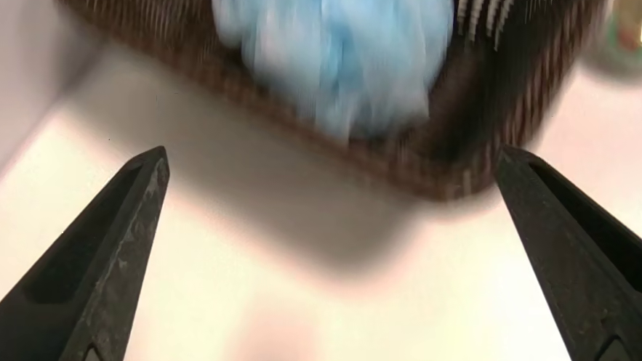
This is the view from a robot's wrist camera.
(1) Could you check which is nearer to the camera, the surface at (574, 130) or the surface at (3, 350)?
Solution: the surface at (3, 350)
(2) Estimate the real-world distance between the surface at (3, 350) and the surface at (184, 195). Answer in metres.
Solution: 0.280 m
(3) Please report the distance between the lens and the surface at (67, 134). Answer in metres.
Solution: 0.359 m
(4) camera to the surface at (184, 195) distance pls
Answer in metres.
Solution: 0.337 m
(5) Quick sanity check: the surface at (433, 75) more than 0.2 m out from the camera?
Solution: yep
